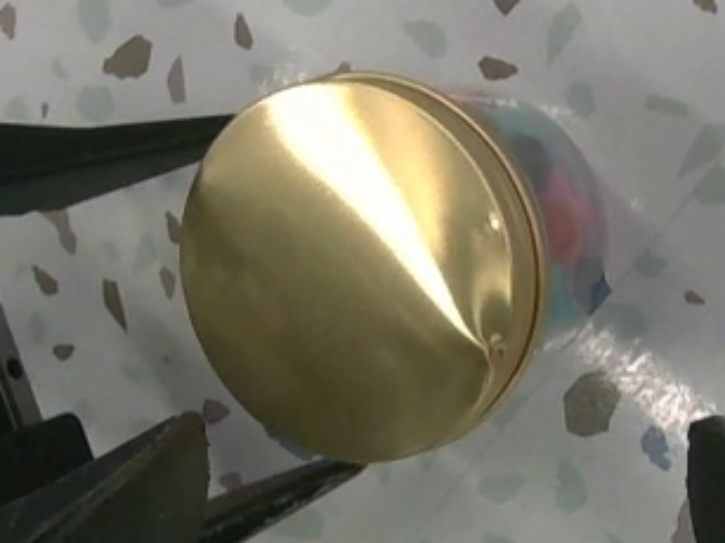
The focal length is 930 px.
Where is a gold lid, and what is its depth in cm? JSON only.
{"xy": [364, 272], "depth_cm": 19.2}
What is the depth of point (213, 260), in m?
0.207
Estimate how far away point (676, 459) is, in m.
0.243
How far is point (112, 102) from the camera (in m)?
0.294
